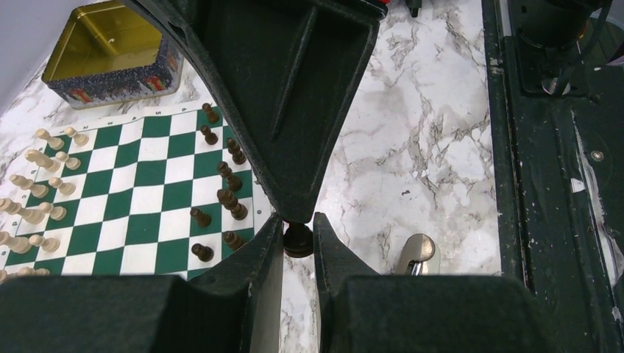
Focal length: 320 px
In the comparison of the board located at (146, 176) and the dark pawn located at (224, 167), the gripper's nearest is the dark pawn.
